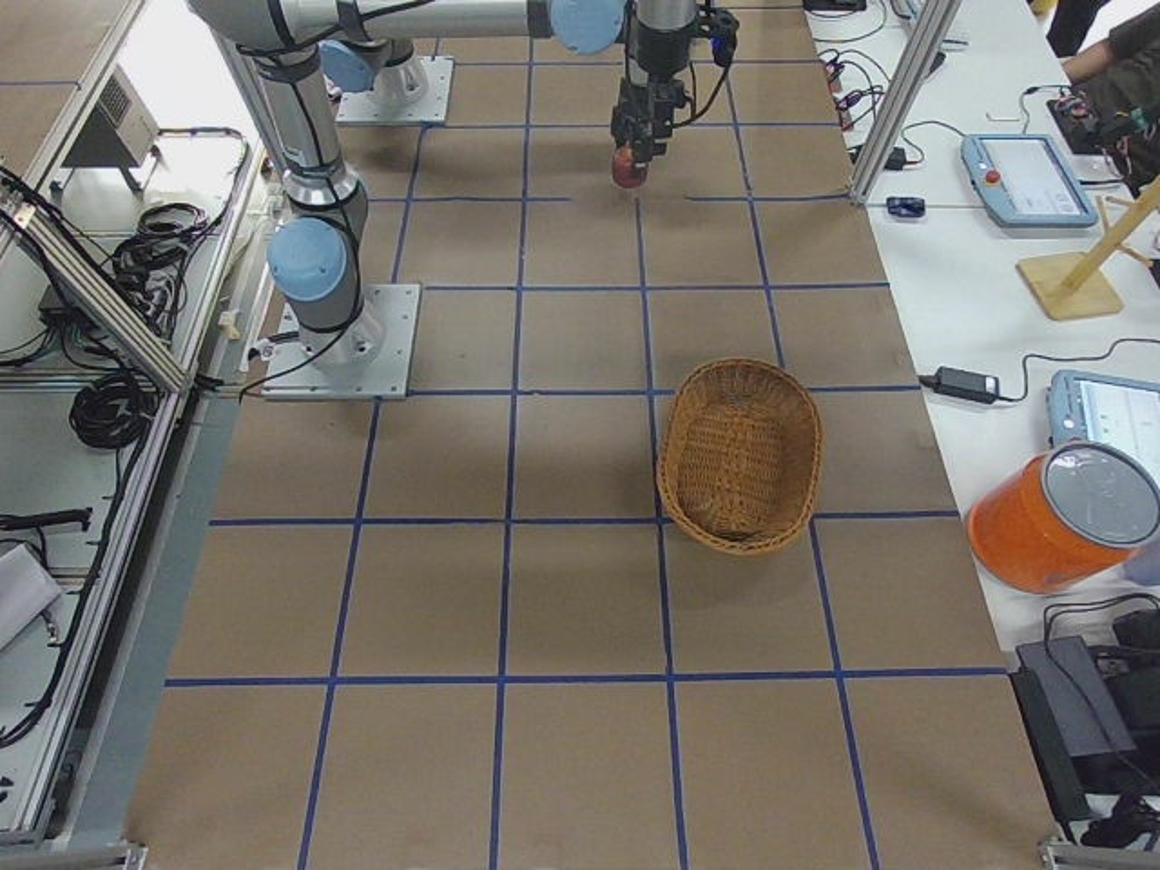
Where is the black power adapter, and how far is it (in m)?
(952, 383), 1.254 m
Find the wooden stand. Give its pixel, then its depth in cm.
(1075, 285), 136.3 cm
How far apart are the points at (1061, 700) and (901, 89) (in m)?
1.013
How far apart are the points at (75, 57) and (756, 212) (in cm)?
167.5
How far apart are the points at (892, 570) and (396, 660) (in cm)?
75.2
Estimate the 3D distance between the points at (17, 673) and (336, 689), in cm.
118.3
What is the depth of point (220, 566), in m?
1.029
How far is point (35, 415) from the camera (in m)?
1.921
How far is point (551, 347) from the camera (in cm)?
123.4
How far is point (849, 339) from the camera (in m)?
1.232
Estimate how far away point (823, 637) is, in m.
0.975
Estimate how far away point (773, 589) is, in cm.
100.6
